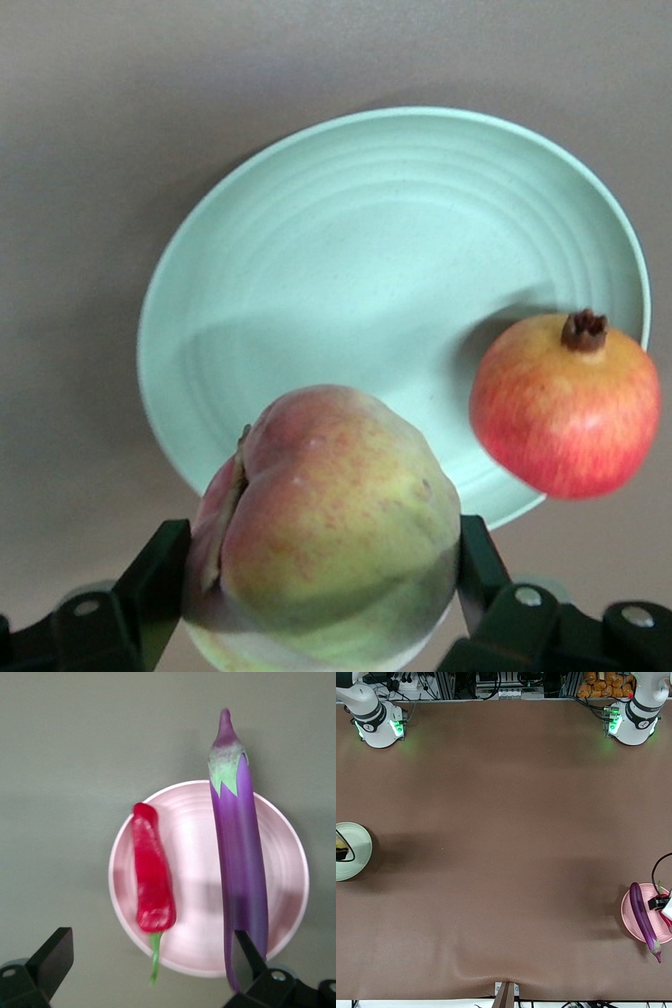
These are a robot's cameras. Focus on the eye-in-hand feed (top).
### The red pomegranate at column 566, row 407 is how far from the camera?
202 millimetres.

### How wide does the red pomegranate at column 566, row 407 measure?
74 millimetres.

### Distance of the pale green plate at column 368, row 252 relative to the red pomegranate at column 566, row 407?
102 millimetres.

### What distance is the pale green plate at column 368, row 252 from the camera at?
235 millimetres.

